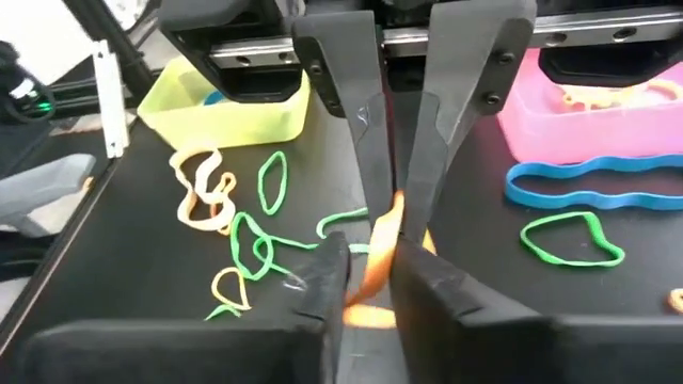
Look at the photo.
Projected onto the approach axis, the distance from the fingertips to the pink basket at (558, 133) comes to 18 centimetres.
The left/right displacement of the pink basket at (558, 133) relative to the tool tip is 17 centimetres right.
